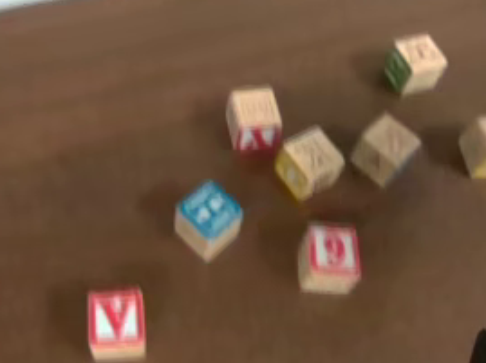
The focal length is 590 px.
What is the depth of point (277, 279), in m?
0.371
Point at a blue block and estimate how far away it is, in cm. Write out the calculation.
Pixel: (208, 208)
Opposite edges: (194, 193), (227, 227)
Size in pixels = √((227 - 194)² + (227 - 193)²) = 47 px
True size ≈ 2.9 cm
Distance from the camera = focal length × true size / size in pixels = 590 × 2.9 / 47 = 36.4 cm
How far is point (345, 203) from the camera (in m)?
0.402
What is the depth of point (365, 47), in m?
0.482
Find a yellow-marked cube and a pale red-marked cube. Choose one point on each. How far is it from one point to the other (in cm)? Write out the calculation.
Yellow-marked cube: at (309, 165), depth ≈ 38.1 cm
Pale red-marked cube: at (116, 318), depth ≈ 32.2 cm
Gap across the image ≈ 14.5 cm
Depth gap = 38.1 - 32.2 = 5.9 cm
Distance = √(gap across the image² + depth gap²) = √(14.5² + 5.9²) = 15.7 cm
